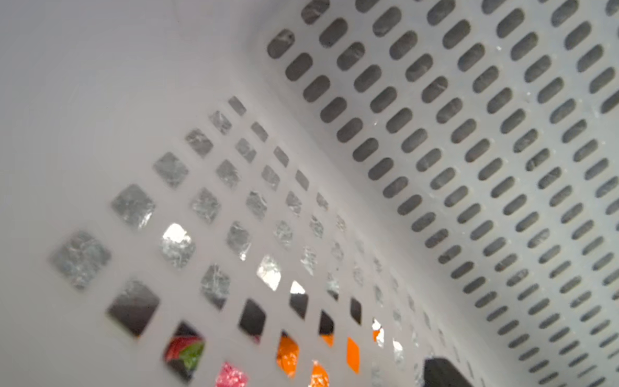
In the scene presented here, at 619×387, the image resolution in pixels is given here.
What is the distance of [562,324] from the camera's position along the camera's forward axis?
171mm

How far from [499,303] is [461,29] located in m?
0.113

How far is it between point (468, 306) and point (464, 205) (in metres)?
0.046

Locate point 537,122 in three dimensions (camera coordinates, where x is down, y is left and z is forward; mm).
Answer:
(-25, -86, 135)

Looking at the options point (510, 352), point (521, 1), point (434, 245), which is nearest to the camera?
point (521, 1)

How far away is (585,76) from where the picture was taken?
0.129m

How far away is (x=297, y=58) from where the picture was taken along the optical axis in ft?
0.413

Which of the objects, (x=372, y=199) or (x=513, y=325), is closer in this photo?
(x=372, y=199)

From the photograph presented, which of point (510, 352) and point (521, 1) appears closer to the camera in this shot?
point (521, 1)

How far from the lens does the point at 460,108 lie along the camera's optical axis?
0.133 meters

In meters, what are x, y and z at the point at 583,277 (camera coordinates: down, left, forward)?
(0.035, -0.121, 0.161)

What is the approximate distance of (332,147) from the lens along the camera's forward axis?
5.39 inches

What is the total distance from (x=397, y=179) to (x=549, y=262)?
0.257ft

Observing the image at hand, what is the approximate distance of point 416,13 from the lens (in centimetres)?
12.0

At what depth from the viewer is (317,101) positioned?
5.17 inches

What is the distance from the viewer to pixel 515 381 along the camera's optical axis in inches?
7.17

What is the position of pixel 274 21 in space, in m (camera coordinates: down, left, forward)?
(-0.056, 0.012, 0.120)

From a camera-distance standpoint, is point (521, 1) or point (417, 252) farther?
point (417, 252)

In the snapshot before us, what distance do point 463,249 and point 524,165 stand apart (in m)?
0.040

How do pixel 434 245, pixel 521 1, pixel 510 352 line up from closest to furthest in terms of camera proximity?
pixel 521 1 < pixel 434 245 < pixel 510 352

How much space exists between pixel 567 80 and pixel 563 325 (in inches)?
4.24

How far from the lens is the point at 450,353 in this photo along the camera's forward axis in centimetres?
15.4
